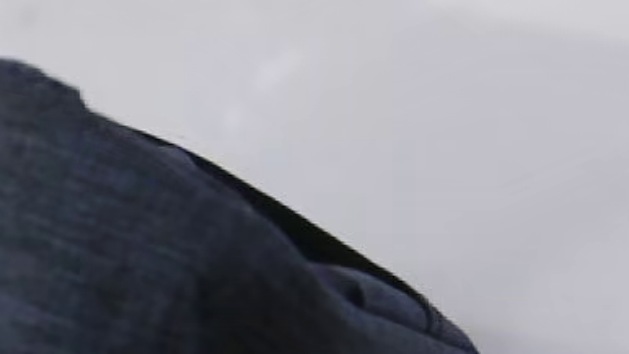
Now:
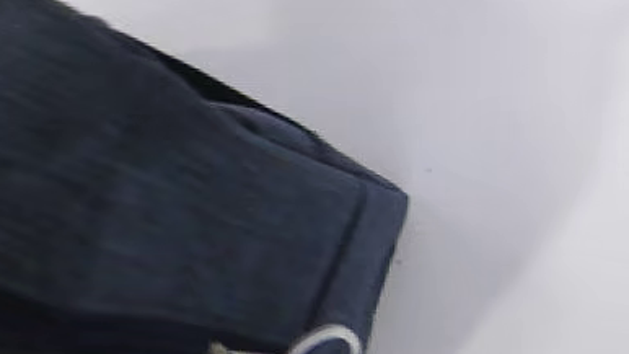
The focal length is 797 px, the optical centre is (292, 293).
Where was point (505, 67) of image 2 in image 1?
out of view
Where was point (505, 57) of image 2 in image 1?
out of view
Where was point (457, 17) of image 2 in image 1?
out of view
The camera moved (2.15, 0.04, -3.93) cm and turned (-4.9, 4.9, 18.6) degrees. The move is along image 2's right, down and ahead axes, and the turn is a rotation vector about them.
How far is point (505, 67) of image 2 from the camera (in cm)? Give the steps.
Same point in image 1: out of view, so can't triangulate
Depth ≈ 29.0 cm
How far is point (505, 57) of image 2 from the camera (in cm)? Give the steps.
Same point in image 1: out of view, so can't triangulate
Depth ≈ 29.1 cm
